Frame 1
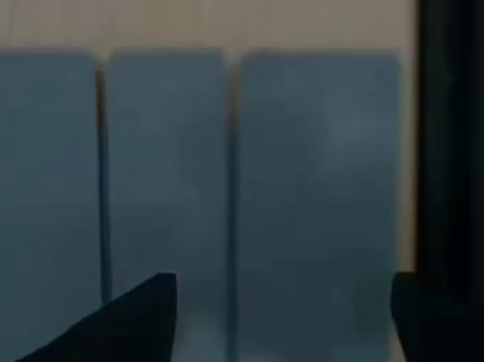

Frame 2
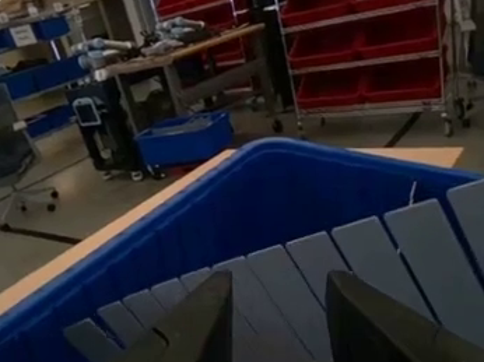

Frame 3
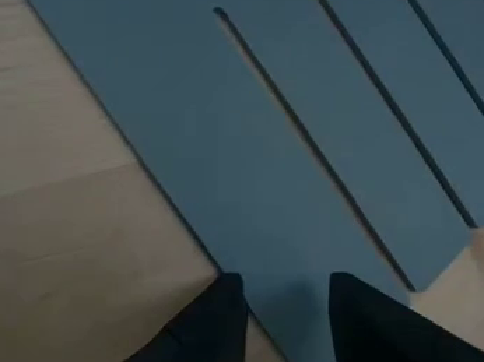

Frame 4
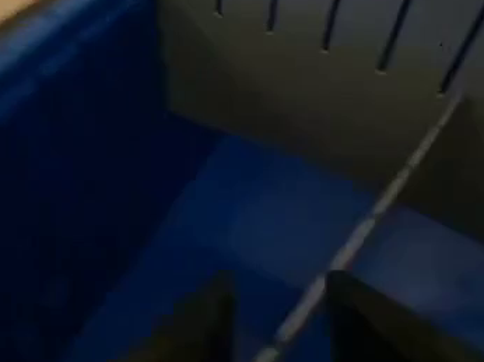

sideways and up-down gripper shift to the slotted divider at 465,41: right by 8.2 cm; up by 5.9 cm
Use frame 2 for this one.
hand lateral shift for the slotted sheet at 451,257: right by 9.9 cm
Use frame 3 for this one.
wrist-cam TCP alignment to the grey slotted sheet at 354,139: right by 2.2 cm; up by 3.1 cm
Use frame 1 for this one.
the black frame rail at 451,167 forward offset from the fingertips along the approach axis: 1.9 cm
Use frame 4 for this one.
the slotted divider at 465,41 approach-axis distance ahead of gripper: 10.5 cm
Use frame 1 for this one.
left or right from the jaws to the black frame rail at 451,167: right
